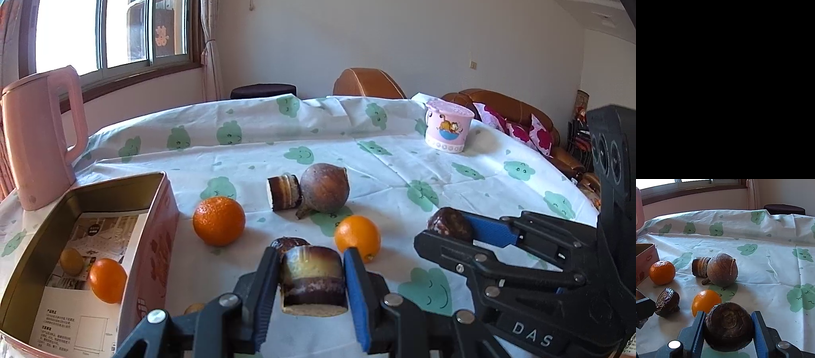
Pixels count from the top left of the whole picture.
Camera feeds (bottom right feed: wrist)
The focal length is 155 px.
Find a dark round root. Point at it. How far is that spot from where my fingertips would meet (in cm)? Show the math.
Where the fingertips would meet: at (728, 317), depth ~ 12.9 cm
Dark round root: at (728, 329), depth ~ 9.9 cm
Forward = object depth - fingertip depth = 9.9 - 12.9 = -3.0 cm
Right of the fingertips ~ 0.0 cm
Down from the fingertips ~ 0.0 cm
Straight-line distance = sqrt(forward**2 + right**2 + down**2) = sqrt((-3.0)**2 + 0.0**2 + 0.0**2) = 3.0 cm
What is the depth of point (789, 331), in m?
0.154
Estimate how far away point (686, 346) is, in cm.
7.6
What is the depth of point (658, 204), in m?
1.199
